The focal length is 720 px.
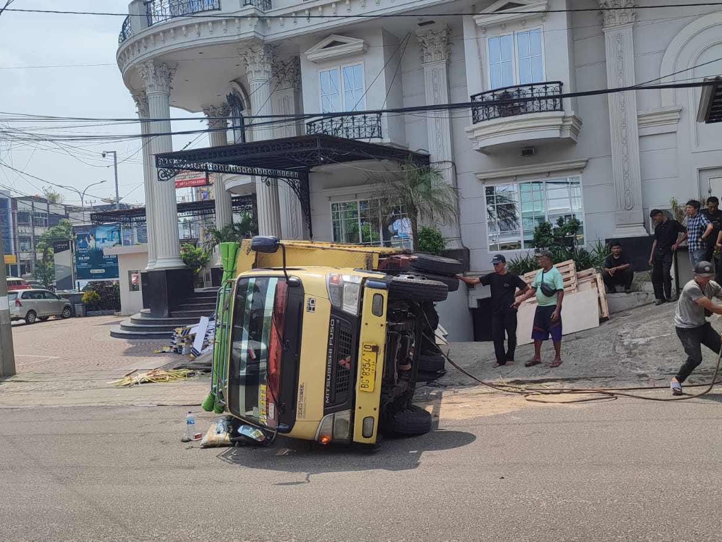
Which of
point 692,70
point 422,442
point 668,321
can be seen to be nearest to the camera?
point 422,442

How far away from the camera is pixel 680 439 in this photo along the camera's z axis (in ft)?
21.1

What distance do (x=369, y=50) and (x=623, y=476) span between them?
1614cm

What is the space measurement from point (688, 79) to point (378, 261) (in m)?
12.0

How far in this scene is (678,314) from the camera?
853cm

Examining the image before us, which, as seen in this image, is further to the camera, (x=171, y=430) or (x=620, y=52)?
(x=620, y=52)

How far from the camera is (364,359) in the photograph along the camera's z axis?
6624 mm

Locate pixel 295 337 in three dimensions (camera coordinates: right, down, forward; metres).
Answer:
(-0.60, 0.61, 6.60)

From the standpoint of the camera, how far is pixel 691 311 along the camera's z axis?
8.33 meters

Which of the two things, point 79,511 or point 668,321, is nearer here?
point 79,511

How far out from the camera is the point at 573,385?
9.81m

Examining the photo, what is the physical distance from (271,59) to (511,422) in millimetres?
15486

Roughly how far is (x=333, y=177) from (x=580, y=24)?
783 cm

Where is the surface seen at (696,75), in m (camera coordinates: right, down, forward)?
(7.77, -4.52, 16.78)

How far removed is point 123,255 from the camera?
2976 cm

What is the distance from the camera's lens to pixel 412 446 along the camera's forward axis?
280 inches

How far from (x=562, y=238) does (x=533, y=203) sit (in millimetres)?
2064

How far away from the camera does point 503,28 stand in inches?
702

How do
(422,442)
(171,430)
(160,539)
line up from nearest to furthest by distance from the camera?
1. (160,539)
2. (422,442)
3. (171,430)

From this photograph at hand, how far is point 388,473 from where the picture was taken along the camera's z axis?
612cm

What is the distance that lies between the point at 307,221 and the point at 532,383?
40.4ft

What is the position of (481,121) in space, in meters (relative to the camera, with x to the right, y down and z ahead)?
(2.99, -3.71, 17.83)

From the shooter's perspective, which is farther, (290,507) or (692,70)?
(692,70)
